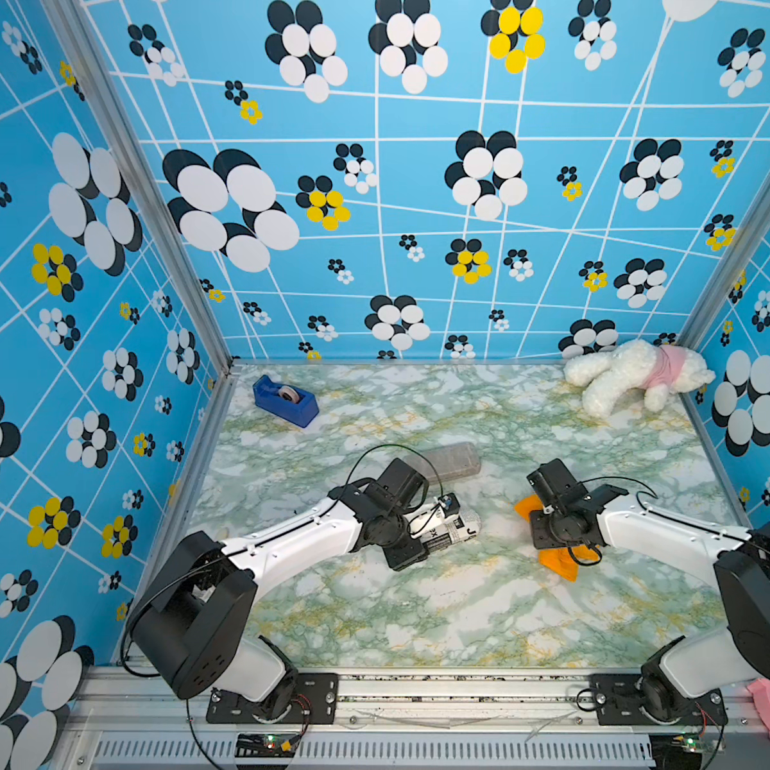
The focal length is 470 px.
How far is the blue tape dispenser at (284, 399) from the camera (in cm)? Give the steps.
True span ≈ 16.4 cm
Edges: (253, 383), (316, 415)
Span in pixels = sqrt((316 - 253)^2 + (415 - 383)^2) = 71 px
Depth = focal length * true span / span in pixels = 470 * 16.4 / 71 = 108.6 cm
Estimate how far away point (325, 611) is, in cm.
84.4
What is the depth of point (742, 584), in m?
0.486
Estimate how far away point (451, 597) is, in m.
0.858
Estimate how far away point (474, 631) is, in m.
0.822
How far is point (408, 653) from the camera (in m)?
0.800
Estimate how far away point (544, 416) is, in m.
1.124
